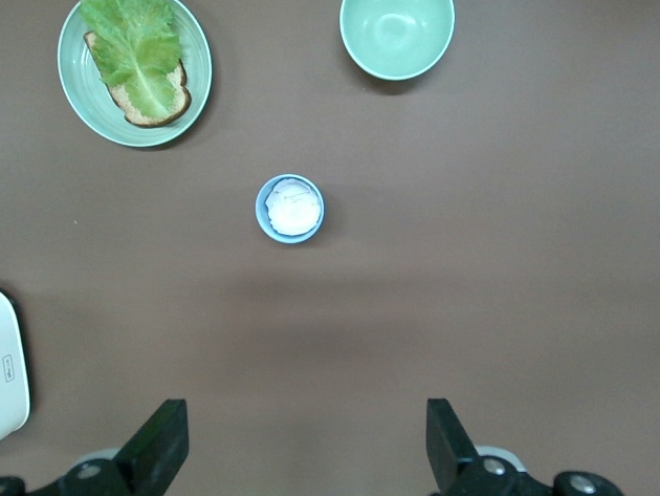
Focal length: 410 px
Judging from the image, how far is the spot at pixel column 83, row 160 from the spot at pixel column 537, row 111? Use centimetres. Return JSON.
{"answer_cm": 62.6}
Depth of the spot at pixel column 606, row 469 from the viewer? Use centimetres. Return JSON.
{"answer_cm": 61.4}
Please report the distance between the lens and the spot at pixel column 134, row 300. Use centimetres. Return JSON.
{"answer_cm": 59.9}
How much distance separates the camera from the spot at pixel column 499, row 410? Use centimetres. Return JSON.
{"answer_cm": 60.5}
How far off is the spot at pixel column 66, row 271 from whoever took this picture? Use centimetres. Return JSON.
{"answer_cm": 59.6}
